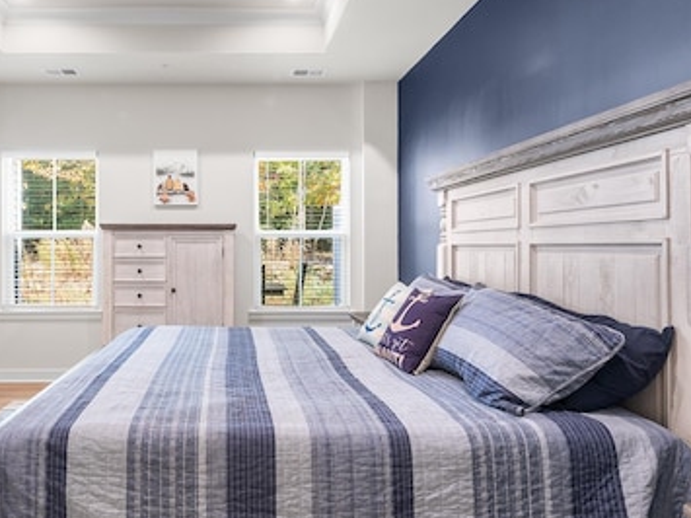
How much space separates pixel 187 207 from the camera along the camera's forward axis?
458 centimetres

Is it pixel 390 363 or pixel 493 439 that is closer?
pixel 493 439

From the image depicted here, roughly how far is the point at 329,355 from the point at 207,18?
8.90 feet

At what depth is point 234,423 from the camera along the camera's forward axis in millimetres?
1433

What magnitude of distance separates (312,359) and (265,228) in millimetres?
2680

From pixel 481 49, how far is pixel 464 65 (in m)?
0.24

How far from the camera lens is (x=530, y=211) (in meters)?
2.50

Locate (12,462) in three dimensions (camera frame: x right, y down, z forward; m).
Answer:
(-0.83, 0.51, 1.24)

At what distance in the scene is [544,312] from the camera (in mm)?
1958

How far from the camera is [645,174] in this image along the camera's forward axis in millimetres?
1831

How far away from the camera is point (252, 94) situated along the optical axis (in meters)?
4.62

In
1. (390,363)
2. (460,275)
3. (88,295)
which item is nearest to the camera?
(390,363)

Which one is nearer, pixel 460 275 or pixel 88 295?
pixel 460 275

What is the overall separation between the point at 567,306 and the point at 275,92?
10.6 ft

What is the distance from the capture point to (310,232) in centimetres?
489

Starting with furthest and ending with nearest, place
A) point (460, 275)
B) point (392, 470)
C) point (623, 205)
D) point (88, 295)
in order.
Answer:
point (88, 295) → point (460, 275) → point (623, 205) → point (392, 470)

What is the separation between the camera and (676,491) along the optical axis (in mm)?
1585

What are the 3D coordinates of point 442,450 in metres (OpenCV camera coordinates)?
(0.23, 0.48, 1.46)

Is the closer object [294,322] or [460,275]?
[460,275]

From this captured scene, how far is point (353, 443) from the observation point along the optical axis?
4.68ft

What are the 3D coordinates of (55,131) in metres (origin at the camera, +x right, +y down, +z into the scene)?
(-2.51, -1.11, 4.30)

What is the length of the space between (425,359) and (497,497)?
0.72 m

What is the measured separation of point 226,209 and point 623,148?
132 inches
